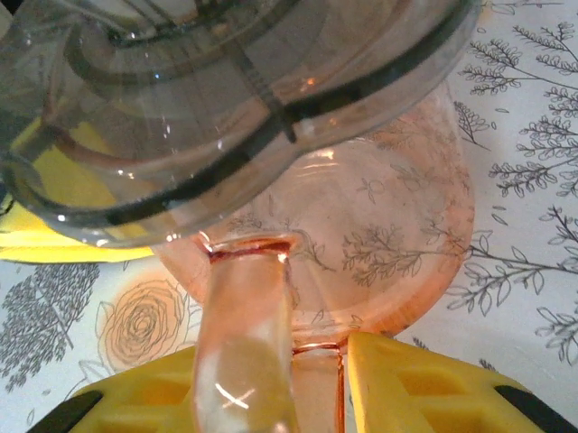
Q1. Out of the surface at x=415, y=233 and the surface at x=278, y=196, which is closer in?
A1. the surface at x=415, y=233

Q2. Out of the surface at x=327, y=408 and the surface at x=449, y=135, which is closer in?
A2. the surface at x=327, y=408

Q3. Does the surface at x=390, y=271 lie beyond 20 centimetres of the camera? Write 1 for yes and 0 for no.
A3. 0

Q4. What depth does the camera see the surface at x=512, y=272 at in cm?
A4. 11 centimetres

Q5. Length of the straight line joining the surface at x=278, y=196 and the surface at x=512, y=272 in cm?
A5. 9 centimetres

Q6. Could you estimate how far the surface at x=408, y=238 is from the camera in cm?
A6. 12 centimetres

